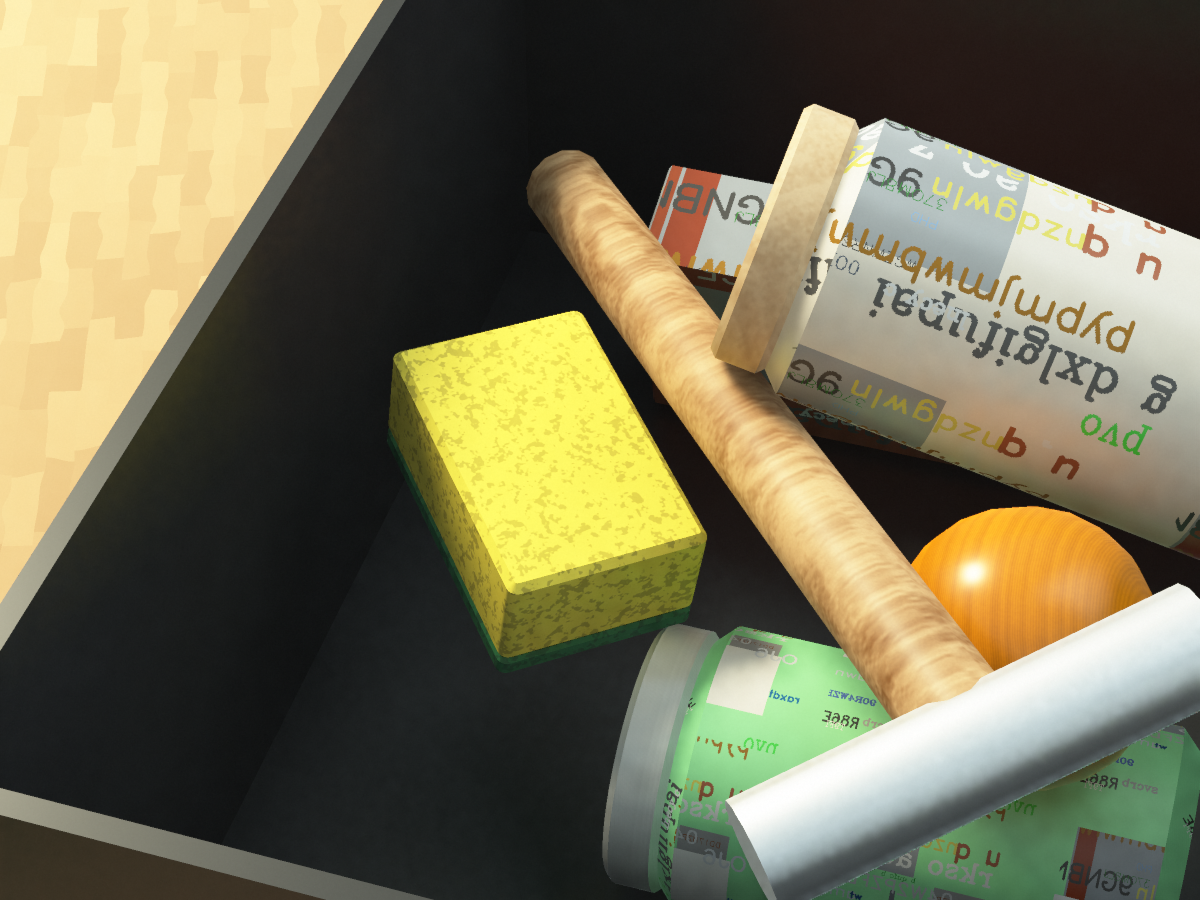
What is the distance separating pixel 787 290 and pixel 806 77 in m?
0.217

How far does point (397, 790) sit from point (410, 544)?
96mm

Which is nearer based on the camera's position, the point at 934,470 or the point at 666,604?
the point at 666,604

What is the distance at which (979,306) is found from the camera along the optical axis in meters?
0.596

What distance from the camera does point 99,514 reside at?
56.3cm

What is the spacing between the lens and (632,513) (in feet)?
2.094

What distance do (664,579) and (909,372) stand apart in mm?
88

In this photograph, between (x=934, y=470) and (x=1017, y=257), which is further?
(x=934, y=470)

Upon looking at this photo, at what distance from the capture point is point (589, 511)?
63.7 centimetres

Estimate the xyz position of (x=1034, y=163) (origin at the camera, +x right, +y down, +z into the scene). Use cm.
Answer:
(14.1, -9.3, 80.0)

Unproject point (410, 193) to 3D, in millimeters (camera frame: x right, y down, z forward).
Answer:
(-57, -77, 739)

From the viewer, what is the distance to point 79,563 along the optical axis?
55.8cm

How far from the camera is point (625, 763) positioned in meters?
0.634

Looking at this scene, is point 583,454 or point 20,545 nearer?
point 583,454

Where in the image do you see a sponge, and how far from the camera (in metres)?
[543, 490], 0.640 metres

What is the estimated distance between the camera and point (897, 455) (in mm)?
805

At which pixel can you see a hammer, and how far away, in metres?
(866, 599), 0.562 metres

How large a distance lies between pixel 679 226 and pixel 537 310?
115mm

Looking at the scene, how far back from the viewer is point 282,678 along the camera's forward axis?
717 millimetres
